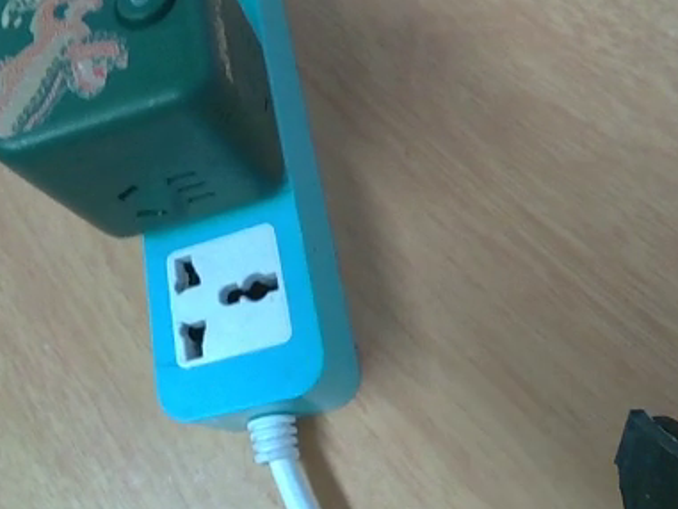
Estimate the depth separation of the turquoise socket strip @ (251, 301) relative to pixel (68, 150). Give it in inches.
1.7
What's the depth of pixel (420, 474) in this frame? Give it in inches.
7.6
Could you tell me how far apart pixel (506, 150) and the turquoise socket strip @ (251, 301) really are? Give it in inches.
3.5
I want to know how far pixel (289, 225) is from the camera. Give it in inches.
7.5
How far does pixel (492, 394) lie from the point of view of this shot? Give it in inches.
7.6
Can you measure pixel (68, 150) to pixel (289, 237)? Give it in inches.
2.5
